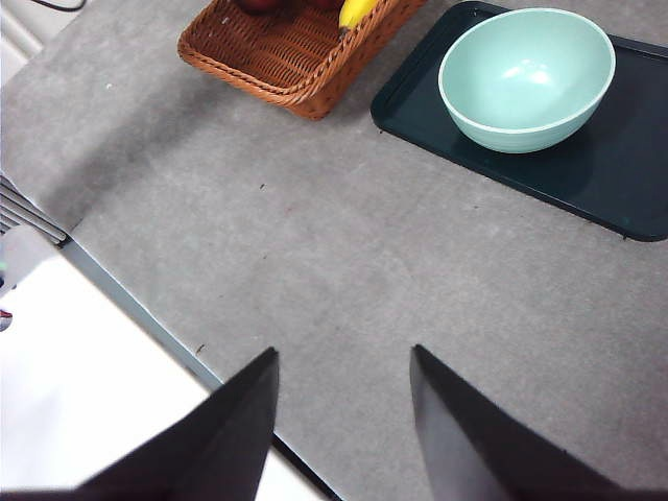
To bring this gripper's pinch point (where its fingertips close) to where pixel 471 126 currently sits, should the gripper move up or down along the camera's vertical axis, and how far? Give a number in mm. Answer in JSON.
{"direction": "up", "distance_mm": 118}

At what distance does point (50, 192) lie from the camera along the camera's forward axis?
1.742 feet

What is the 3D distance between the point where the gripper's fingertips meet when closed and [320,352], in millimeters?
236

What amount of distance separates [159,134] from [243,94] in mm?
105

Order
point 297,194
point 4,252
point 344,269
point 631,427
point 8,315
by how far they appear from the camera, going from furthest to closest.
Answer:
point 4,252 → point 8,315 → point 297,194 → point 344,269 → point 631,427

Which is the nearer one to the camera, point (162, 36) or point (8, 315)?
point (8, 315)

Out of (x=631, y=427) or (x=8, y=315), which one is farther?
(x=8, y=315)

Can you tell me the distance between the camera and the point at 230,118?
0.498 metres

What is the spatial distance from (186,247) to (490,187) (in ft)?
0.898

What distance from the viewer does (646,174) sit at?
0.336 m

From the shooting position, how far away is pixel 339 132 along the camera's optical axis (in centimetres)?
44.5

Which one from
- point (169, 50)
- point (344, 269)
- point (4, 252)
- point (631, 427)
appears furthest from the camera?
point (169, 50)

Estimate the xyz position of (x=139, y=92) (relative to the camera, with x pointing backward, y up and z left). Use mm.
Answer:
(-565, 188, 242)

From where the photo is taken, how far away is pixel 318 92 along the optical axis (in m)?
0.416

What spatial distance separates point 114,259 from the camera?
1.501ft

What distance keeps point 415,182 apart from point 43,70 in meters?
0.575

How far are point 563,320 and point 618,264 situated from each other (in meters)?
0.055

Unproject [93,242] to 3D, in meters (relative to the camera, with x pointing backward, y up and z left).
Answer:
(-0.476, 0.007, 0.250)

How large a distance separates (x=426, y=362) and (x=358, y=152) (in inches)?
13.30

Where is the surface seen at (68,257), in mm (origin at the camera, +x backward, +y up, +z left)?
(-482, -8, 279)

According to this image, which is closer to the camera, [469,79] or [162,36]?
[469,79]

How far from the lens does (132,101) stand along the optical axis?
1.840 ft

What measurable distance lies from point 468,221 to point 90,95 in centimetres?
50.1

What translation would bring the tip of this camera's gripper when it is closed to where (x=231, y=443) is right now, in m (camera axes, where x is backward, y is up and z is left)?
(0.038, -0.005, 0.021)

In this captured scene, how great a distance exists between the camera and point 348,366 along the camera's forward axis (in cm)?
34.2

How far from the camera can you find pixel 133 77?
22.91 inches

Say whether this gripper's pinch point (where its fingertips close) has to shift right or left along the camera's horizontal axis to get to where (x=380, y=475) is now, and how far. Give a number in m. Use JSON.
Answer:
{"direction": "right", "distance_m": 0.024}
